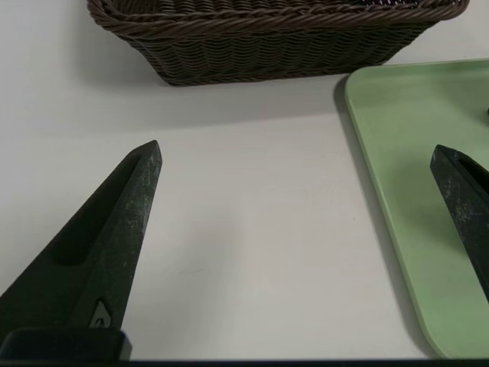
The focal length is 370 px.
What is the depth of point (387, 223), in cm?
27.9
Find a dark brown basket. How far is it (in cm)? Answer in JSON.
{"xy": [225, 20], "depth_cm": 25.4}
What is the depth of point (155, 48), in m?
0.281
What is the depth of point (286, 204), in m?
0.294
